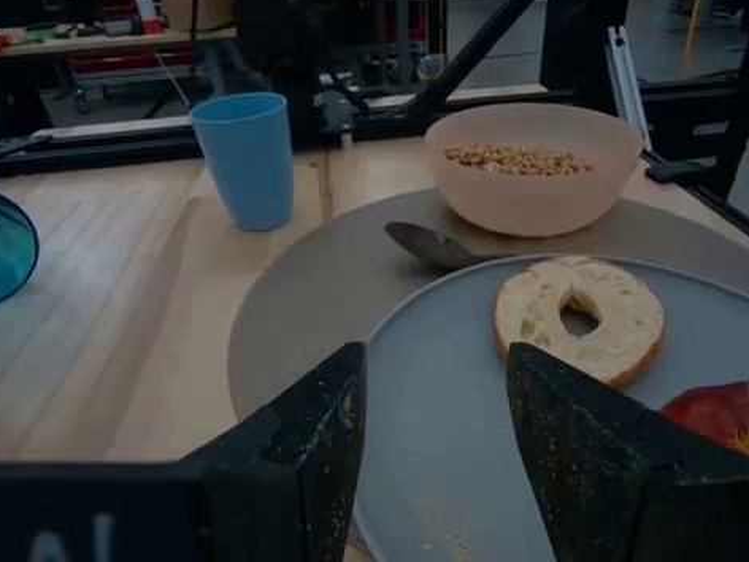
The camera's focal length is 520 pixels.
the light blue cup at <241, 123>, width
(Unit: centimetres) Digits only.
6.9
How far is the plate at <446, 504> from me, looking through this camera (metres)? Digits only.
0.224
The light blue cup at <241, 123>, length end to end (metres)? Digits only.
0.117
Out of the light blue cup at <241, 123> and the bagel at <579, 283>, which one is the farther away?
light blue cup
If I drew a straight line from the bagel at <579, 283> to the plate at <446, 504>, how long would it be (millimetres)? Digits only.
165
